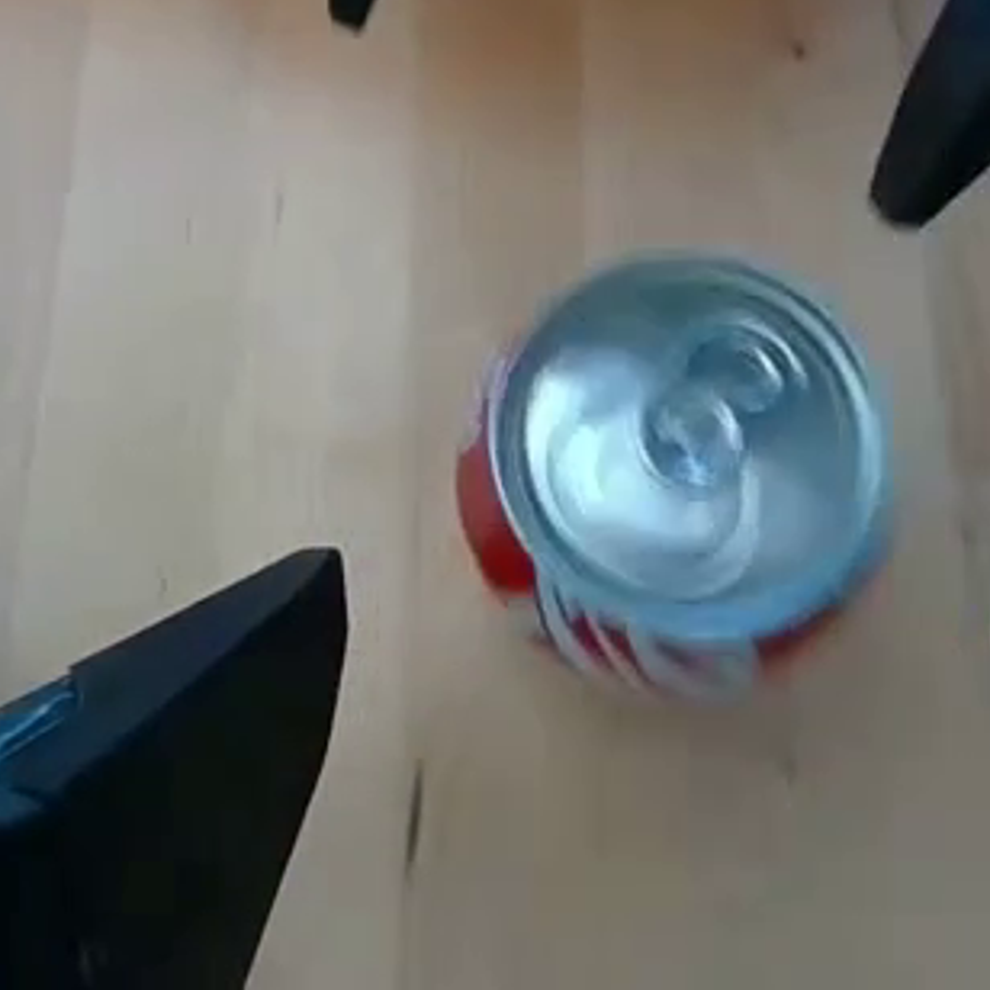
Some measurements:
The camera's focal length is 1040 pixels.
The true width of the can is 6 centimeters.
